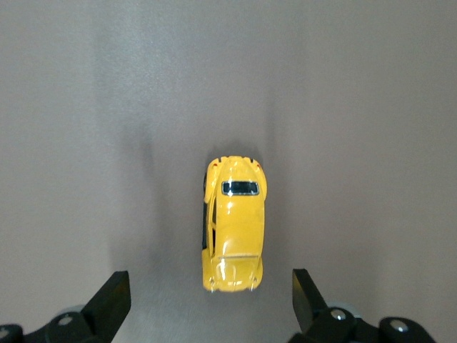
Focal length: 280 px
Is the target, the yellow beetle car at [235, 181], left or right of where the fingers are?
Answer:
From the hand's current position, the yellow beetle car at [235, 181] is to the right.
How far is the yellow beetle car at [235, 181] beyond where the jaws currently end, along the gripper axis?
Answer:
Looking down the gripper's axis, the fingertips are behind the yellow beetle car at [235, 181] by 1.6 in.
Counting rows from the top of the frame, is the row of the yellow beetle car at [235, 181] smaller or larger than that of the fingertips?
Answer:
The row number is smaller for the yellow beetle car at [235, 181].
